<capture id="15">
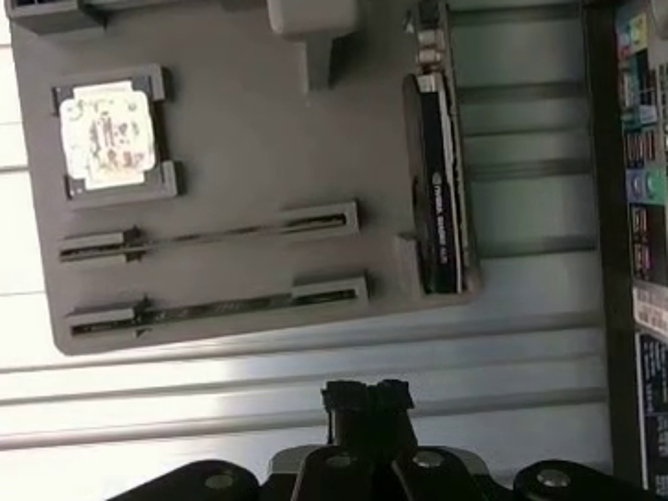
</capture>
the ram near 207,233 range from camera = 35.8 cm
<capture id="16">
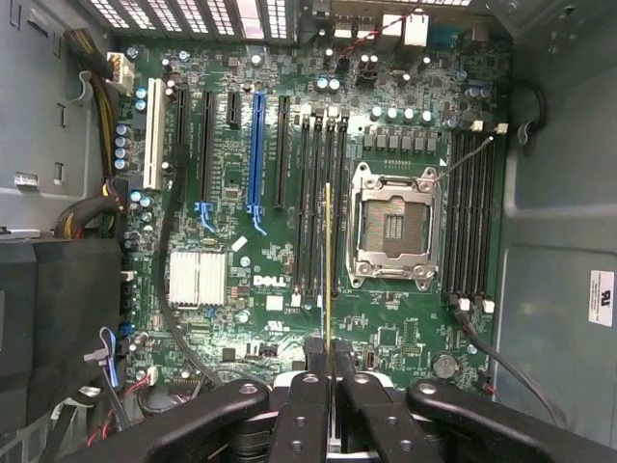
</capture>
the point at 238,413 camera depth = 9.2 cm
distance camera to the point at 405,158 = 31.5 cm
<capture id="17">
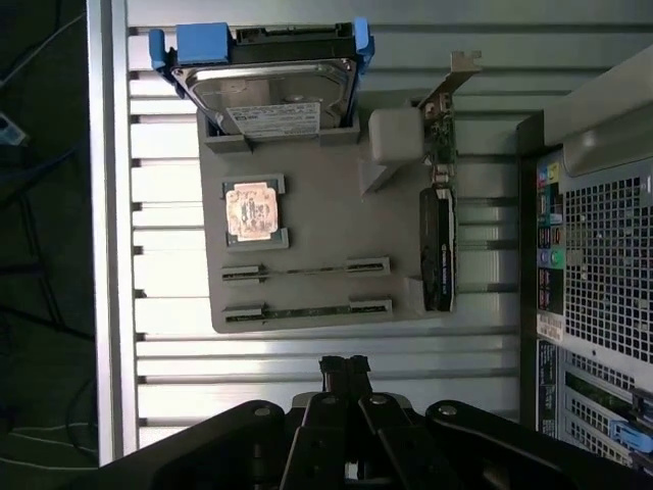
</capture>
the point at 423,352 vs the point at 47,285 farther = the point at 47,285
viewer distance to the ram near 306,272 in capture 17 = 35.5 cm
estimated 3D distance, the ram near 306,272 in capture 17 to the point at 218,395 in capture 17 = 14.2 cm
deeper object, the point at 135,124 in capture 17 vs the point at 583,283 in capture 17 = the point at 135,124 in capture 17
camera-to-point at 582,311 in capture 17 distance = 29.4 cm
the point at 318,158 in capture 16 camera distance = 31.1 cm
